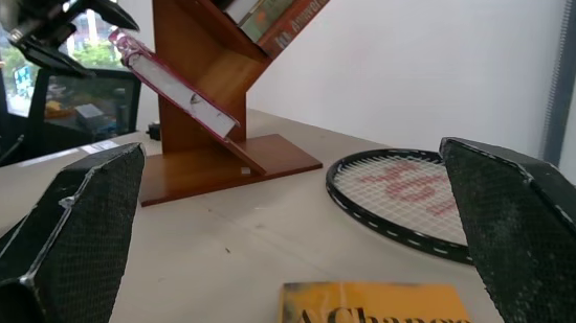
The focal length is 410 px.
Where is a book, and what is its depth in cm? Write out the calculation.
Location: (329, 320)
Edges: (280, 320), (470, 320)
Apparent size = 470 - 280 = 190 px
Actual size ≈ 14.9 cm
Distance = focal length × actual size / apparent size = 410 × 14.9 / 190 = 32.2 cm
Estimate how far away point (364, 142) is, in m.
0.773
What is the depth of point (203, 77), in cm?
72.8
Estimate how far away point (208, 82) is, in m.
0.699
